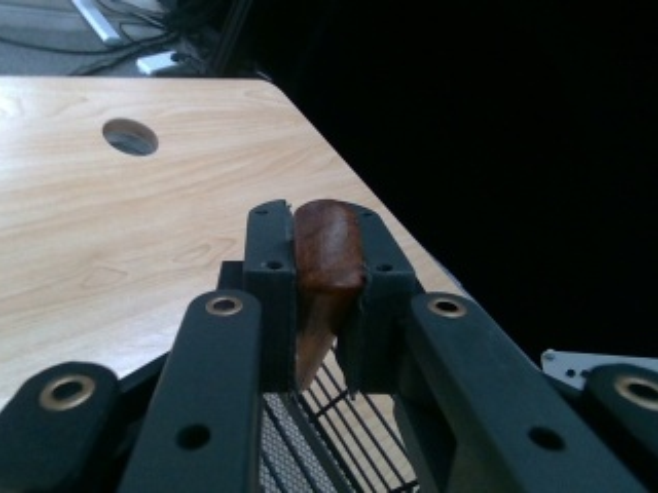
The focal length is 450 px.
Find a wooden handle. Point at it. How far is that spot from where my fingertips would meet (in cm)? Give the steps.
Where the fingertips would meet: at (322, 272), depth ~ 11.2 cm
Wooden handle: at (327, 253), depth ~ 8.9 cm
Ahead = object depth - fingertip depth = 8.9 - 11.2 = -2.3 cm
Right of the fingertips ~ -0.1 cm
Down from the fingertips ~ -0.5 cm
Straight-line distance = sqrt(ahead**2 + right**2 + down**2) = sqrt((-2.3)**2 + (-0.1)**2 + (-0.5)**2) = 2.4 cm
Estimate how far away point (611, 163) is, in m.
0.944
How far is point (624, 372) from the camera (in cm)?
6.3
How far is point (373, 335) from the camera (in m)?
0.086
